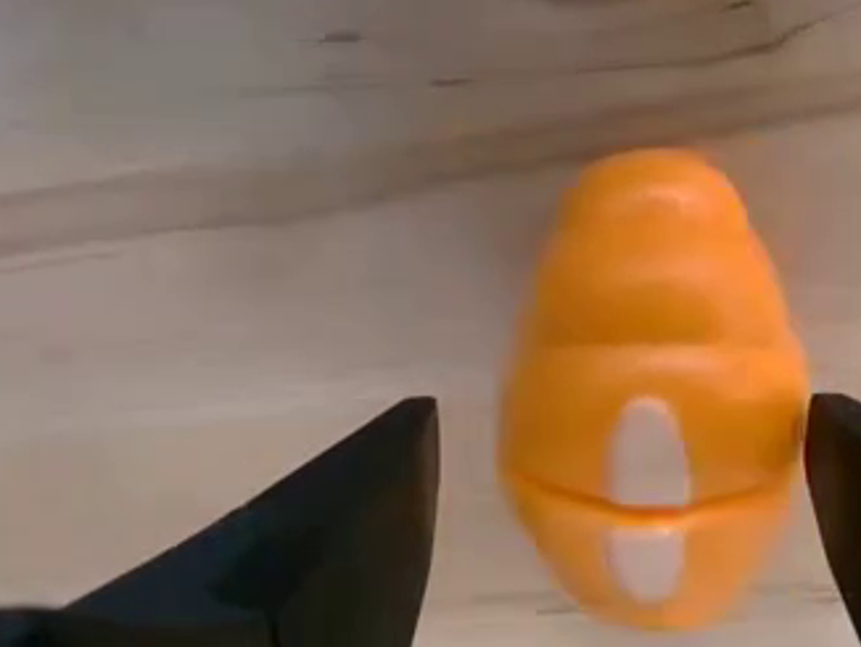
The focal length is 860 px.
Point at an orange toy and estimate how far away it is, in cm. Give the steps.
Pixel: (656, 429)
Edges: (606, 616), (714, 169)
Size in pixels = √((714 - 606)² + (616 - 169)²) = 460 px
Physical size ≈ 6.1 cm
Distance from the camera = focal length × physical size / size in pixels = 860 × 6.1 / 460 = 11.4 cm
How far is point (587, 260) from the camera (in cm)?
10.9
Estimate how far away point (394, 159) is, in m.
0.12
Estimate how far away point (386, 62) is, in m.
0.12
